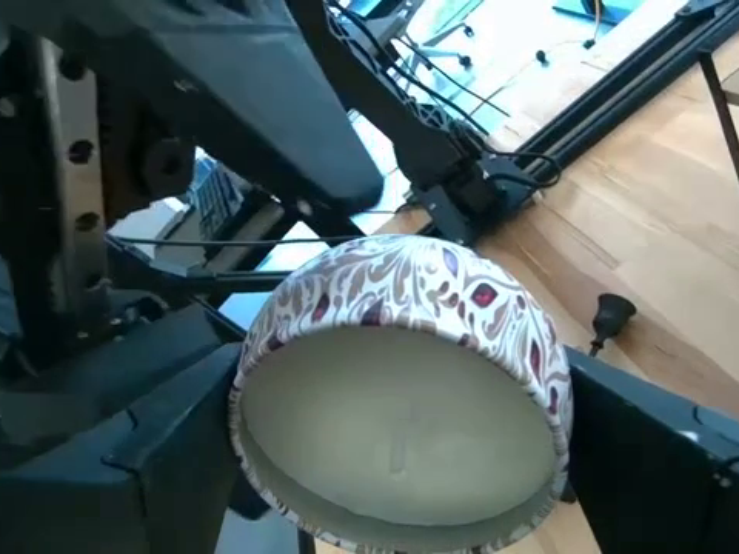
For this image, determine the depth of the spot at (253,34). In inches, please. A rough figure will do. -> 3 in
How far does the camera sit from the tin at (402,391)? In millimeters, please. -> 97 mm
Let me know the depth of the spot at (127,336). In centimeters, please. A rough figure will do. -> 15 cm
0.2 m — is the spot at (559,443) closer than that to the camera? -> Yes
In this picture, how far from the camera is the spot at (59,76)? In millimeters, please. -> 108 mm
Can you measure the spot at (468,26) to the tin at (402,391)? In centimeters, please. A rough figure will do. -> 389 cm
